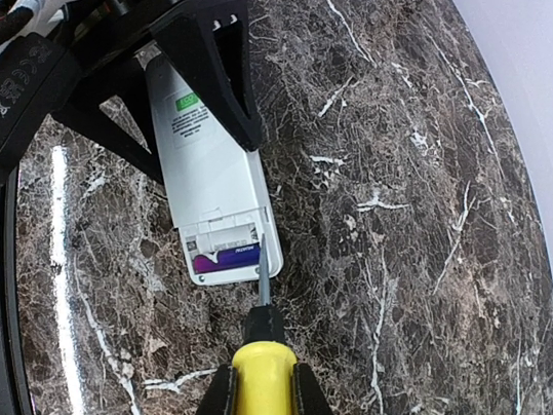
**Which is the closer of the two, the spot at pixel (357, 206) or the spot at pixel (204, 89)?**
The closer one is the spot at pixel (204, 89).

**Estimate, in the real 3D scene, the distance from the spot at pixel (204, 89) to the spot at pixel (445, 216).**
Roughly 36.1 cm.

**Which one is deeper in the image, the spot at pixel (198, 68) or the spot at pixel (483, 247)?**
The spot at pixel (483, 247) is more distant.

